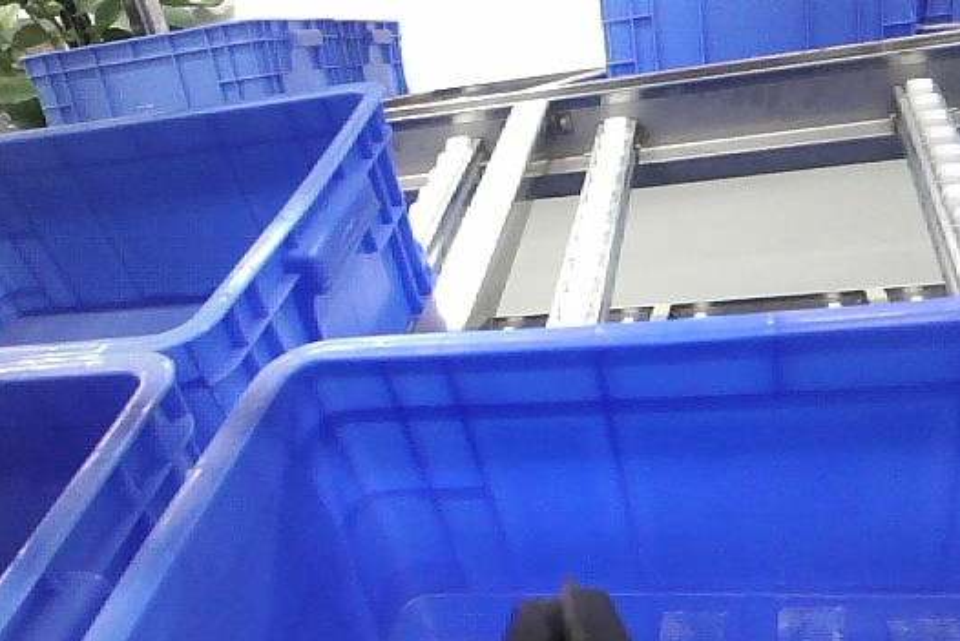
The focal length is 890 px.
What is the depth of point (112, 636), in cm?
28.0
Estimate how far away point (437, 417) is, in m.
0.389
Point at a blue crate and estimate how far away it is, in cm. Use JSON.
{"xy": [232, 63], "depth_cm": 142.0}
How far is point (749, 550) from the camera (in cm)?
41.4
